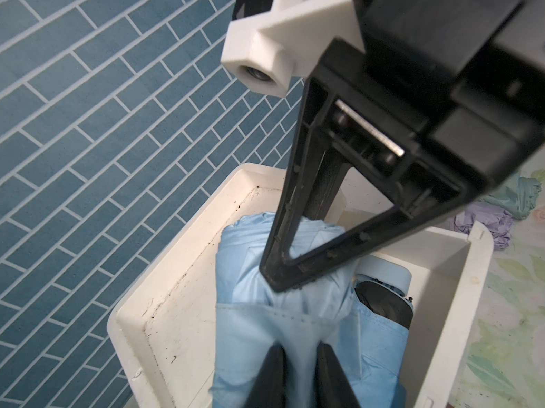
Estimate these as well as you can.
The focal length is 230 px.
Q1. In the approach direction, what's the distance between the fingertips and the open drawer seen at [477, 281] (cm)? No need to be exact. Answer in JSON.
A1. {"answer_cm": 6}

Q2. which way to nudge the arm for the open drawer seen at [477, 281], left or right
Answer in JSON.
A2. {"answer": "right"}

